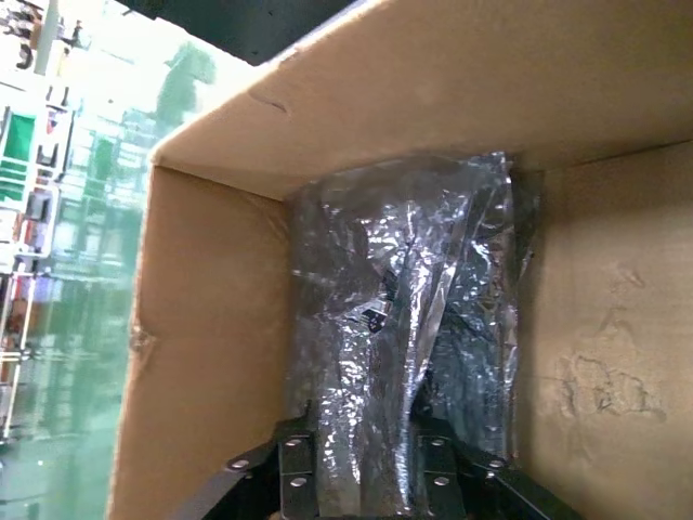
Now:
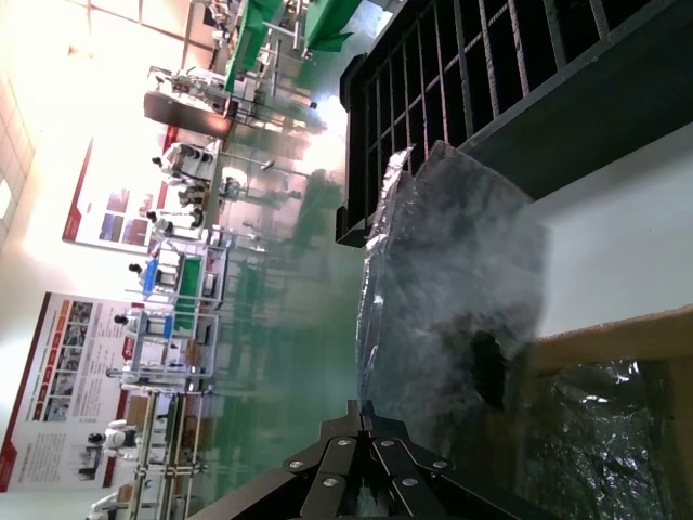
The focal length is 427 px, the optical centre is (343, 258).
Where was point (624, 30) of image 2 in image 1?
out of view
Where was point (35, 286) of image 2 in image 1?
out of view
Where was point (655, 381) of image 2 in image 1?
[527, 202]
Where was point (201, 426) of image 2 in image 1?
[33, 310]
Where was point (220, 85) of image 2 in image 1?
out of view
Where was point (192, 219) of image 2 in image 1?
[18, 59]
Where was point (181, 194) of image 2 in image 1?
[1, 20]
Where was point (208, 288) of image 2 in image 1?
[47, 156]
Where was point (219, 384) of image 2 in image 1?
[57, 266]
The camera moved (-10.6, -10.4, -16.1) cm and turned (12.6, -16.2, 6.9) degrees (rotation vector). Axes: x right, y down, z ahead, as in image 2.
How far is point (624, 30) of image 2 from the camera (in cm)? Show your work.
In image 1: out of view, so can't triangulate
Depth by eye: about 30.1 cm
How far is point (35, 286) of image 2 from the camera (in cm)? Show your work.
In image 1: out of view, so can't triangulate
Depth by eye: about 625.1 cm
